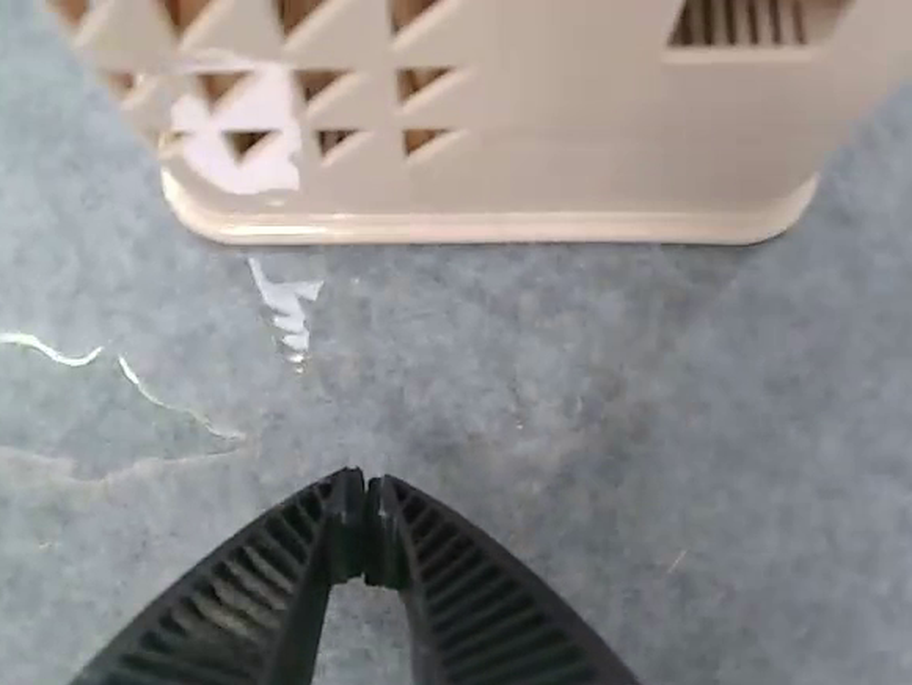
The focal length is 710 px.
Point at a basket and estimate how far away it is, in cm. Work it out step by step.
Pixel: (306, 121)
Edges: (129, 121), (853, 121)
Size in the image = 853 - 129 = 724 px
Real size ≈ 12.2 cm
Depth = focal length * real size / size in the image = 710 * 12.2 / 724 = 12.0 cm
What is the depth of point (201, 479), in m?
0.146
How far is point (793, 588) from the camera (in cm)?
13.5
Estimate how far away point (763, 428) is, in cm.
14.3
